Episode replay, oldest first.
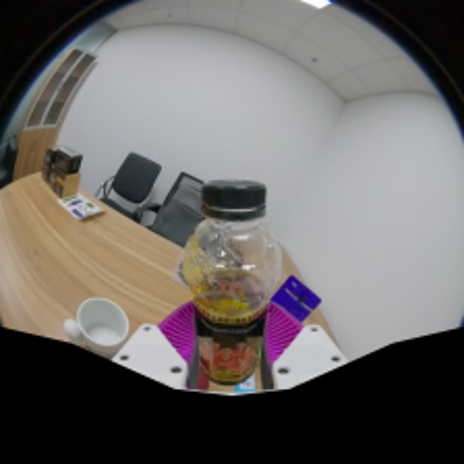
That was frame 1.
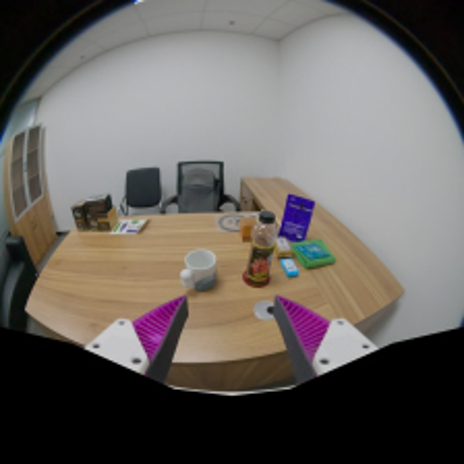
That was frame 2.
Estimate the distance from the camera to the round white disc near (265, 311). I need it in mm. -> 458 mm
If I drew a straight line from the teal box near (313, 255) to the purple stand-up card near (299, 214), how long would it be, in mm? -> 190 mm
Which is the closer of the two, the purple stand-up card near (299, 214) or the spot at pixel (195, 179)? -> the purple stand-up card near (299, 214)
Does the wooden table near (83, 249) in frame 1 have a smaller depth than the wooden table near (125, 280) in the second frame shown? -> yep
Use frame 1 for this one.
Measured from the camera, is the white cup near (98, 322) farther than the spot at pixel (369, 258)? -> nope
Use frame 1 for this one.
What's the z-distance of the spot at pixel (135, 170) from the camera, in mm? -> 1334 mm
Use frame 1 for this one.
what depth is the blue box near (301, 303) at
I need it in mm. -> 461 mm
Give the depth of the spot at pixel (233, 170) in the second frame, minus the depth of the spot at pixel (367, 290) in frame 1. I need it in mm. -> 1254 mm
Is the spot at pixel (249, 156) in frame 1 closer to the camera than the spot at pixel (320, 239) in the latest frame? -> nope
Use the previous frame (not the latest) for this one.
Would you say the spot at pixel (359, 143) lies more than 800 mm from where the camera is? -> yep
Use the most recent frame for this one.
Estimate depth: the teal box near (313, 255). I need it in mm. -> 635 mm
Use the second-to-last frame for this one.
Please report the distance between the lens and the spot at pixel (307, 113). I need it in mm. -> 1426 mm
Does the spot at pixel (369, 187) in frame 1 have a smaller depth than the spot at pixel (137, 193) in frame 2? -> yep
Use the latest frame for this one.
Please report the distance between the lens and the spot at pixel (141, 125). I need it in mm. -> 1461 mm
